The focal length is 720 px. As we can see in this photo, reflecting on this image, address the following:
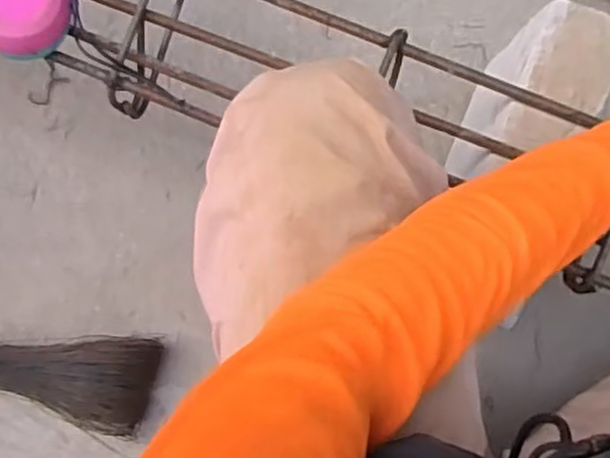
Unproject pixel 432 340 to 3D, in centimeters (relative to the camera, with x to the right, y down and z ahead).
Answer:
(6.9, 6.1, 39.8)

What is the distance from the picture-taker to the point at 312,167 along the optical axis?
0.461 m

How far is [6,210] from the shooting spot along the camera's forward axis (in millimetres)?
794

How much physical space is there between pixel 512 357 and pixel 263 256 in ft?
1.445

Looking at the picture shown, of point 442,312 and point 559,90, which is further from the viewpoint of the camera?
point 559,90

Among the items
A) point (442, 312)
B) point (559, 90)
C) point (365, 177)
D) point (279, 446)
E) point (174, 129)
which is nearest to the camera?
point (279, 446)

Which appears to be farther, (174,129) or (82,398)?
(174,129)

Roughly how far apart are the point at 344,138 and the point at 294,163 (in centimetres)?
3.5

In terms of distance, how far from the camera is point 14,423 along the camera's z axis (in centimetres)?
77.7

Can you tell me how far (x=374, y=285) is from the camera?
0.383m

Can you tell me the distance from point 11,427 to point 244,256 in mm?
467

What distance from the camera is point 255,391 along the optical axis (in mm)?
323

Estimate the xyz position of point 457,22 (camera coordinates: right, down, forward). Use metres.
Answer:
(0.165, -0.226, 0.829)

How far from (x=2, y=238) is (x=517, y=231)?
59.0 centimetres

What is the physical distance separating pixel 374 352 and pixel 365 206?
114 mm

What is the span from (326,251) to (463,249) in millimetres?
85

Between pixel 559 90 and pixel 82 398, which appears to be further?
pixel 82 398

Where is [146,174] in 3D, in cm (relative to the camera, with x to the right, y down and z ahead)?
(-18.1, -6.1, 80.9)

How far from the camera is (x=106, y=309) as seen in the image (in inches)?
31.22

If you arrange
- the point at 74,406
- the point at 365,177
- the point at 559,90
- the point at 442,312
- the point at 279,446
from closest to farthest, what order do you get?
the point at 279,446, the point at 442,312, the point at 365,177, the point at 559,90, the point at 74,406

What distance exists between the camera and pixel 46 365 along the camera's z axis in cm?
73.7

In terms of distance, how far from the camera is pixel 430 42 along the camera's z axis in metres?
0.825

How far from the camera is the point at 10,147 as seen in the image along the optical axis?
2.617 feet
